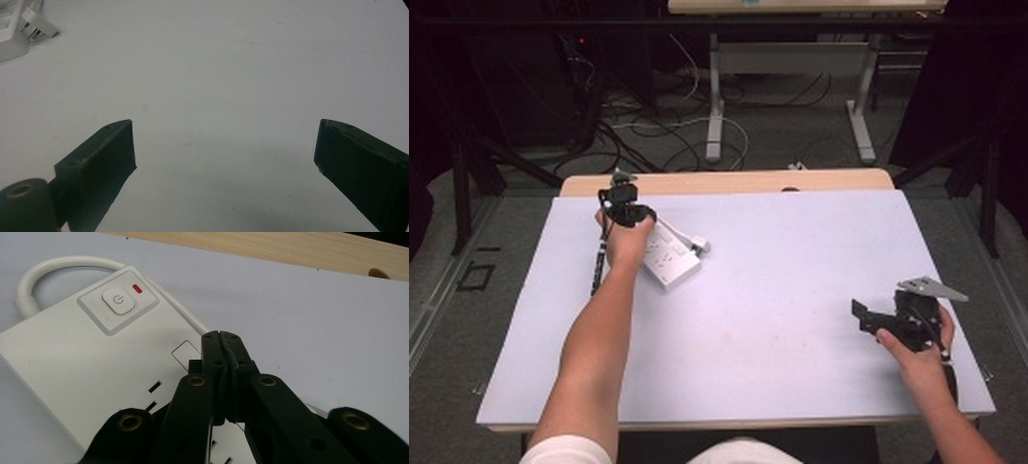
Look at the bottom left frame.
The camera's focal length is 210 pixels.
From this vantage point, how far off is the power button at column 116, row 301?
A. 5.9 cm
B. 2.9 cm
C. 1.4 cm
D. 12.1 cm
D. 12.1 cm
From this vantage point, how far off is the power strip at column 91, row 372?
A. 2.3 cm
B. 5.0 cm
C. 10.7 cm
C. 10.7 cm
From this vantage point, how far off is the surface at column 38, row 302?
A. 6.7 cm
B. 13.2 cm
B. 13.2 cm
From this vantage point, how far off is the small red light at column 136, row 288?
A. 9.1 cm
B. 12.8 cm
B. 12.8 cm
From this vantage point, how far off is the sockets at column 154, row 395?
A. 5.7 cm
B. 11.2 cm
B. 11.2 cm
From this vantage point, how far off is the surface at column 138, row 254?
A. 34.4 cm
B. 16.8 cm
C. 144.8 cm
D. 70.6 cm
B. 16.8 cm
